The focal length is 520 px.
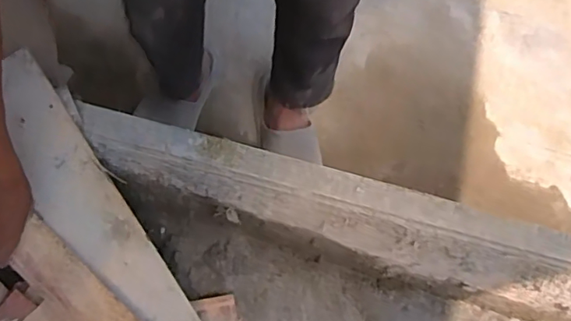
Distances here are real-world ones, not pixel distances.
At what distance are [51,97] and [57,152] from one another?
6.7 centimetres

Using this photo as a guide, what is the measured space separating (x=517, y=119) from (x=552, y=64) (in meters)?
0.168

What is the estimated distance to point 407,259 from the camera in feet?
2.645

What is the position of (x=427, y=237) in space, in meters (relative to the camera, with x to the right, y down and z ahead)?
(0.166, 0.094, 0.696)

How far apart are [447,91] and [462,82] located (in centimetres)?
3.8

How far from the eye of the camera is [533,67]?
119.9 centimetres

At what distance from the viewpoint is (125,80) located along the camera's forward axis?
1.065 meters

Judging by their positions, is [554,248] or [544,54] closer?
[554,248]

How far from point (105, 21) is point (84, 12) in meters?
0.048

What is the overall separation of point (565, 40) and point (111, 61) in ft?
3.147

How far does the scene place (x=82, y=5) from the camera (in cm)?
103.0

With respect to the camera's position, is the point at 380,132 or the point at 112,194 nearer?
the point at 112,194

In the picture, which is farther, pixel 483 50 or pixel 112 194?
pixel 483 50

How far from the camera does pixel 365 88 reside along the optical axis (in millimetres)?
1115

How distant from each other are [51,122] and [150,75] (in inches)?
15.93

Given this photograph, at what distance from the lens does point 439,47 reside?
1.167m

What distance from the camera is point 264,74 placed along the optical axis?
3.392ft

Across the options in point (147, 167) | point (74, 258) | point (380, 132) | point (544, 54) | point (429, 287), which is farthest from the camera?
point (544, 54)

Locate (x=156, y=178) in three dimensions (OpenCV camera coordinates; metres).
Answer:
(-0.183, 0.026, 0.710)

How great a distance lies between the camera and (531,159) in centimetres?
111.9

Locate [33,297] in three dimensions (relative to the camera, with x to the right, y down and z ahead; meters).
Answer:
(-0.317, 0.173, 0.614)

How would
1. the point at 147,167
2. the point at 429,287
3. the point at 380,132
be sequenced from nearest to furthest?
1. the point at 147,167
2. the point at 429,287
3. the point at 380,132

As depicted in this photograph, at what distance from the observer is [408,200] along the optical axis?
687 millimetres
